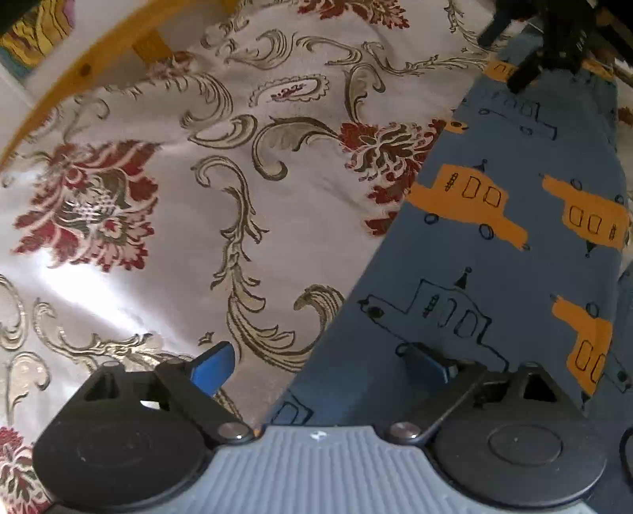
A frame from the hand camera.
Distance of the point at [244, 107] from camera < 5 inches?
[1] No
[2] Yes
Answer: 1
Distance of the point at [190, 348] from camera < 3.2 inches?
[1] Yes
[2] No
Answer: 2
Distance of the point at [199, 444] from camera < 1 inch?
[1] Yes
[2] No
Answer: 2
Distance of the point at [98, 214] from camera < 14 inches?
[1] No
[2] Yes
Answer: 2
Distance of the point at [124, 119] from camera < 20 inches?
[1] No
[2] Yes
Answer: 2
